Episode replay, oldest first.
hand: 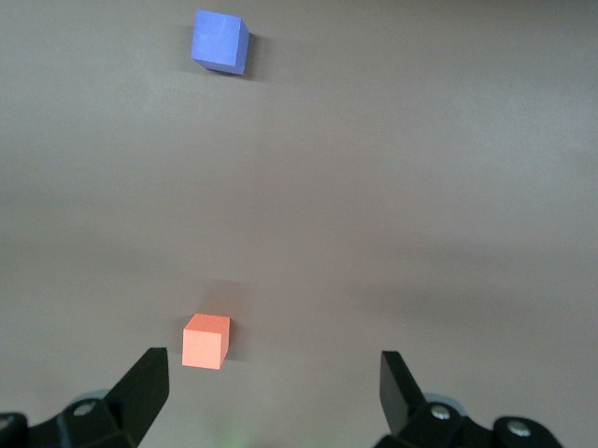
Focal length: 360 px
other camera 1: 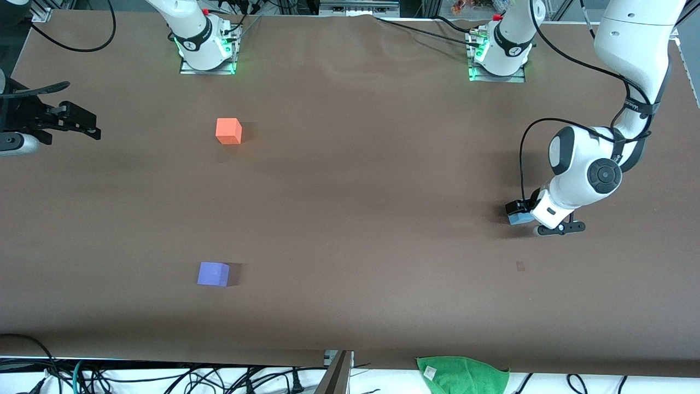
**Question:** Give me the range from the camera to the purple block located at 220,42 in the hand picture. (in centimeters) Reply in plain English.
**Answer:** 46.9 centimetres from the camera.

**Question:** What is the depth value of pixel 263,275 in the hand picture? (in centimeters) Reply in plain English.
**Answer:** About 59.8 centimetres.

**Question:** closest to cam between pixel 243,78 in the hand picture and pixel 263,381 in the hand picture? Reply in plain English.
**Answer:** Pixel 243,78 in the hand picture is nearer the lens.

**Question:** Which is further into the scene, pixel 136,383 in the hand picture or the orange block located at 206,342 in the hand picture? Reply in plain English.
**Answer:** The orange block located at 206,342 in the hand picture, I'd say.

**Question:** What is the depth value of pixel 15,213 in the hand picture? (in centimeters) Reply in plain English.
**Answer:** About 58.7 centimetres from the camera.

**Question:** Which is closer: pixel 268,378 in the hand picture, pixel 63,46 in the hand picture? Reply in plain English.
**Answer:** Should be pixel 63,46 in the hand picture.

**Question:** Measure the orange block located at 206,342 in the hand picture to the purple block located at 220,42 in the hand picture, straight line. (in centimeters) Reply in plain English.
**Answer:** Roughly 43.4 centimetres.

